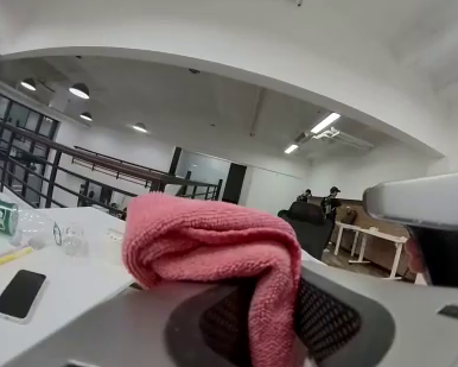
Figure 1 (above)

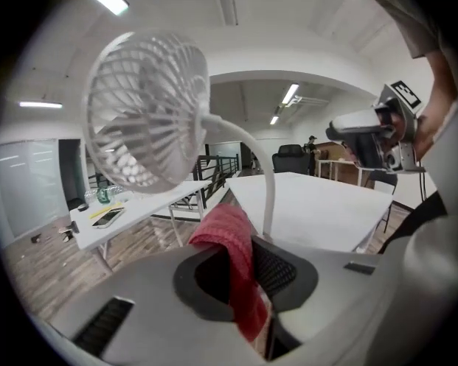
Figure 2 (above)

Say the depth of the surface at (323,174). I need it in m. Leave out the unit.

3.22

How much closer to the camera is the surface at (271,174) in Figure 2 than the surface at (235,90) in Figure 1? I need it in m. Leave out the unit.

3.96

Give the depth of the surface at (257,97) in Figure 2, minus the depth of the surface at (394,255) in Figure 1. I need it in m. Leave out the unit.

1.31

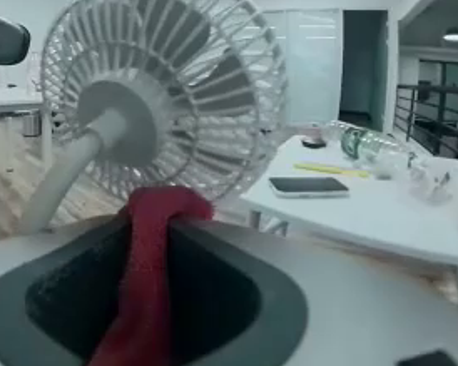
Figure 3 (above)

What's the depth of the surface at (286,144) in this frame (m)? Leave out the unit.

0.82

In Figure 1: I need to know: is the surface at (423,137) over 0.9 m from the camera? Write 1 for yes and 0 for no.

1

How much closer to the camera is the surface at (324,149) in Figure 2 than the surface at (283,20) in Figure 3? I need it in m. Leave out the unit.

1.17

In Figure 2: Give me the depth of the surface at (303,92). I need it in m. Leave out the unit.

2.54

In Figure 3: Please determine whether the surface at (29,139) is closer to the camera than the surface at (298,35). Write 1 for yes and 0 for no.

1

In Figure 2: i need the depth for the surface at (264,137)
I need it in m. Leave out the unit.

5.27

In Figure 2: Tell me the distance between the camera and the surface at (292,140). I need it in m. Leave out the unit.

4.93

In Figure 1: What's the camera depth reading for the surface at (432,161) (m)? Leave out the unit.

1.54

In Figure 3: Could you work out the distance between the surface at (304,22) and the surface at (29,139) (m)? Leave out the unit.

4.97

